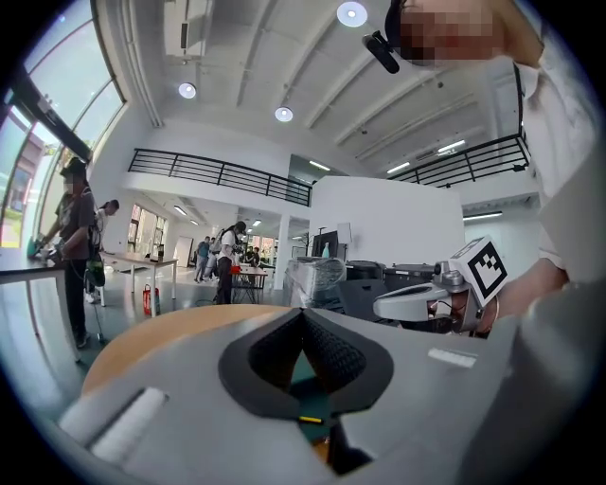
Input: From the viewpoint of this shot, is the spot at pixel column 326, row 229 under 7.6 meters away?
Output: yes
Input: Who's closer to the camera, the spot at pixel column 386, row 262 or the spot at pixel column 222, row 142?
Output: spot at pixel column 386, row 262
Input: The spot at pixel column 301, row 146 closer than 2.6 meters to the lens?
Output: no
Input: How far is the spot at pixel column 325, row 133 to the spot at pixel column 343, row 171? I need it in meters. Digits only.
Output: 1.79
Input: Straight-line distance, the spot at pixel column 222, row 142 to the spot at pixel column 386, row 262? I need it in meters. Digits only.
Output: 5.28
